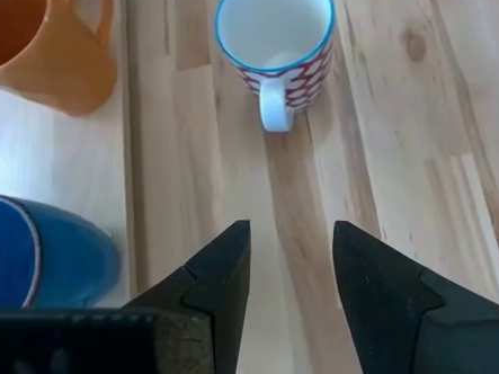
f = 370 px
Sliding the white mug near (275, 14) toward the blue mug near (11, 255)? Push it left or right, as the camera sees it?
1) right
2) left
2
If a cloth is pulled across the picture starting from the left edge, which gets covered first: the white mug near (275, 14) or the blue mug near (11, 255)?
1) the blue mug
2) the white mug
1
